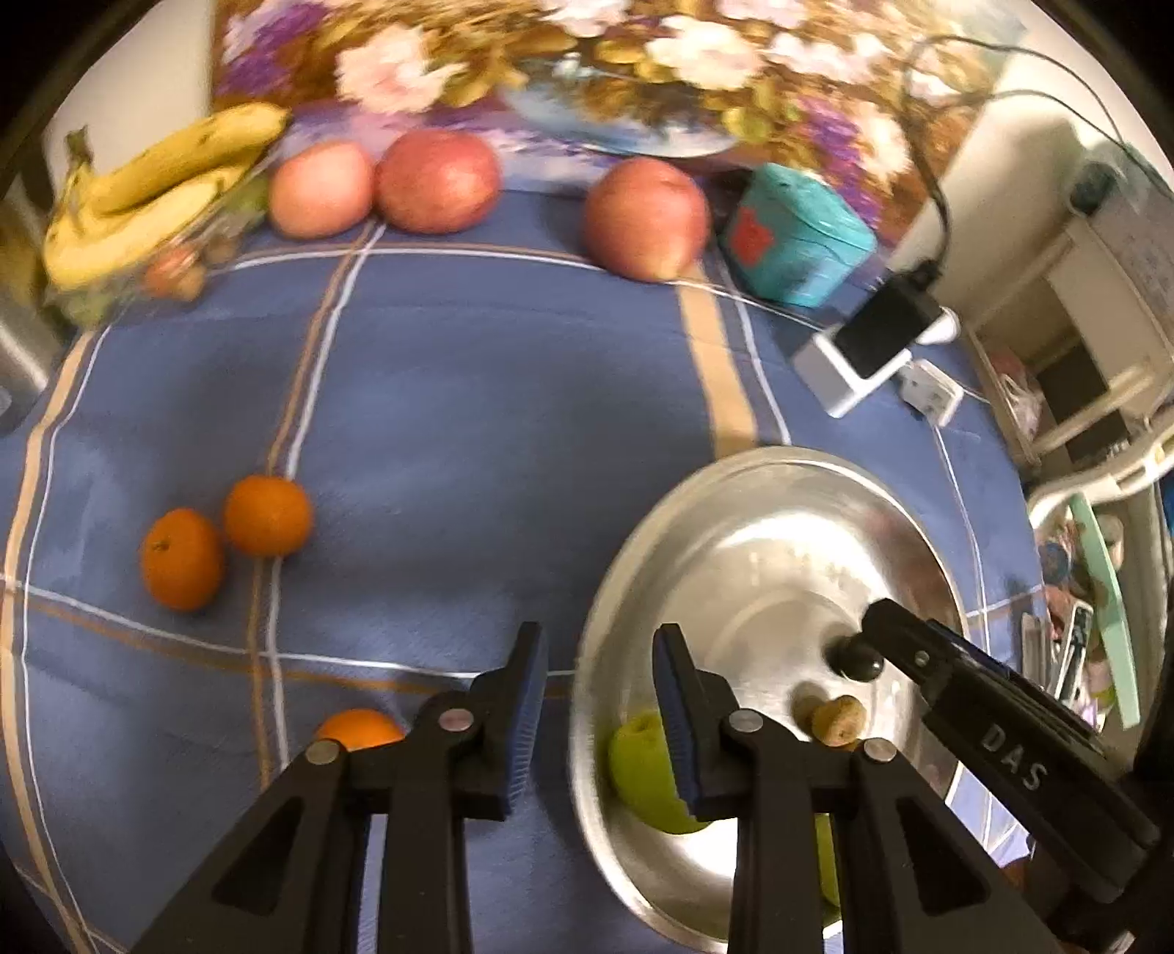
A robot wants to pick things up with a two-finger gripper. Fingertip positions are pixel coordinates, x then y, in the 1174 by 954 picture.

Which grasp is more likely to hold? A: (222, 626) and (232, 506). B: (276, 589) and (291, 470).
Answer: B

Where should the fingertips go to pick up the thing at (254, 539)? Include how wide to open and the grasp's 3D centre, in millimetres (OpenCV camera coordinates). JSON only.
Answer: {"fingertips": [[269, 589], [285, 470]], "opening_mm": 49, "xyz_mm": [-124, 5, 144]}

